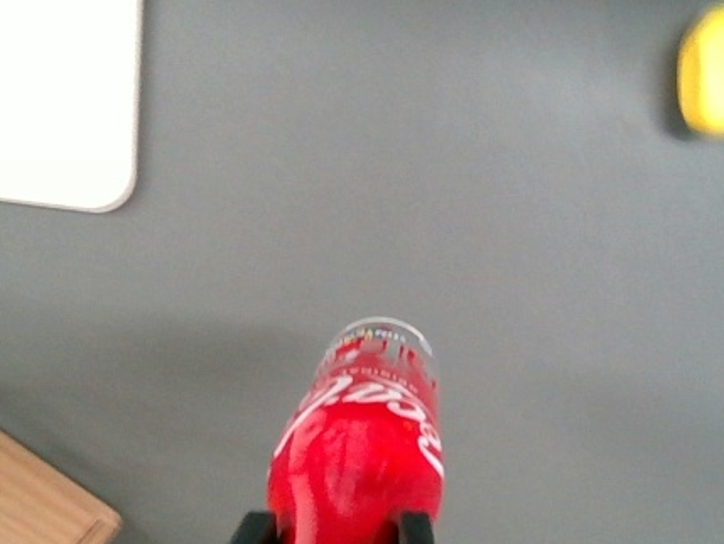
How far does the camera sit from the spot at (x=348, y=71)? Reply in plain English.
=> About 529 mm.
Which has more distance from the camera: the bottle or the spot at (x=262, y=357)? Reply in plain English.
=> The spot at (x=262, y=357) is the more distant one.
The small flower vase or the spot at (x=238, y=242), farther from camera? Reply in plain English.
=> This photo doesn't show any small flower vase.
how far is the spot at (x=120, y=380) from the spot at (x=583, y=392) in real life
Reply in plain English.
=> Best guess: 409 mm.
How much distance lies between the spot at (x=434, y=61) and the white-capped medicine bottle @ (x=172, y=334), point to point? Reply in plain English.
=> There isn't a white-capped medicine bottle in this view.
